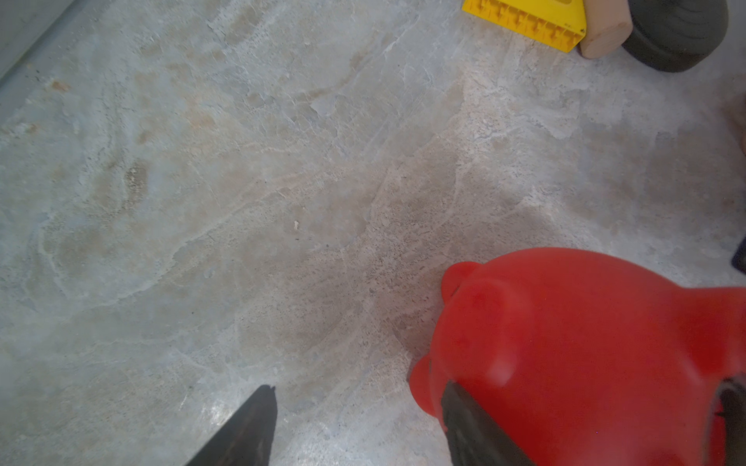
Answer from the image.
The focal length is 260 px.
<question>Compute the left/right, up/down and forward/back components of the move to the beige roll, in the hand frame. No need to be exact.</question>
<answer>Right 189 mm, then up 135 mm, then forward 176 mm</answer>
